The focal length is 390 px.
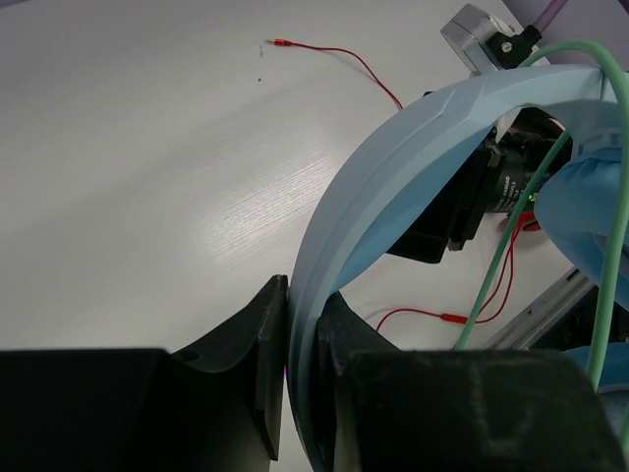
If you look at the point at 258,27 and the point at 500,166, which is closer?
the point at 500,166

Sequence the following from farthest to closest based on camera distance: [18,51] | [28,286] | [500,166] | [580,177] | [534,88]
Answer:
[18,51]
[28,286]
[500,166]
[580,177]
[534,88]

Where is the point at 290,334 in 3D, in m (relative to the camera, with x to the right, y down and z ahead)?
(-0.007, 0.026, 0.106)

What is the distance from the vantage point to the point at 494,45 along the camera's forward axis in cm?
22.8

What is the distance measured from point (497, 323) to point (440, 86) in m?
0.362

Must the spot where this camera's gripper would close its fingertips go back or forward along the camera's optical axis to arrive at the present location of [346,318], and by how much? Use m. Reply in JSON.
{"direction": "back", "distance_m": 0.050}

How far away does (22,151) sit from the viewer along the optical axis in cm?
44.0

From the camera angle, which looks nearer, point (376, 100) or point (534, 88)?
point (534, 88)

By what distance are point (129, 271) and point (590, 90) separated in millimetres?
443

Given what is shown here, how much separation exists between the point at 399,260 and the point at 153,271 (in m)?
0.304

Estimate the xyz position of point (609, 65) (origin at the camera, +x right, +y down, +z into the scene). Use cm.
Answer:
(8.0, -4.8, 10.4)

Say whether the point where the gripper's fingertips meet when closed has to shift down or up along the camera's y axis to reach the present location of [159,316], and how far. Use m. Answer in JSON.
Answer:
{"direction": "down", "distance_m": 0.067}

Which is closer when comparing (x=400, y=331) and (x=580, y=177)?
(x=580, y=177)

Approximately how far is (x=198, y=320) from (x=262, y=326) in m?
0.371

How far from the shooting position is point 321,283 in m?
0.100

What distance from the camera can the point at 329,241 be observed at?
0.100 meters

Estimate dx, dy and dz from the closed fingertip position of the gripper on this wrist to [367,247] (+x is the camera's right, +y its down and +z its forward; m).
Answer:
(0.021, -0.014, -0.032)

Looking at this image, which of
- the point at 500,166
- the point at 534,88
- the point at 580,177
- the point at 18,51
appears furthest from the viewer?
the point at 18,51

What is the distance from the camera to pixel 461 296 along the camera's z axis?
0.514 metres

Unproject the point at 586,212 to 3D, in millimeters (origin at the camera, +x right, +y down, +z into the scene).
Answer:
(99, -11, 140)

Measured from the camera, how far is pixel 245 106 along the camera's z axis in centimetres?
51.4

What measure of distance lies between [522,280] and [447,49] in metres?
0.379

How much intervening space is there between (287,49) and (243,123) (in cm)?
13.8

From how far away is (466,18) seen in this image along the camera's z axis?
0.781 ft

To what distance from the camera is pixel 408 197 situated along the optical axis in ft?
0.376

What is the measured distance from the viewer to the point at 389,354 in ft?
0.111

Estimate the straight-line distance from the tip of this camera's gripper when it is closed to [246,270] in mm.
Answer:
324
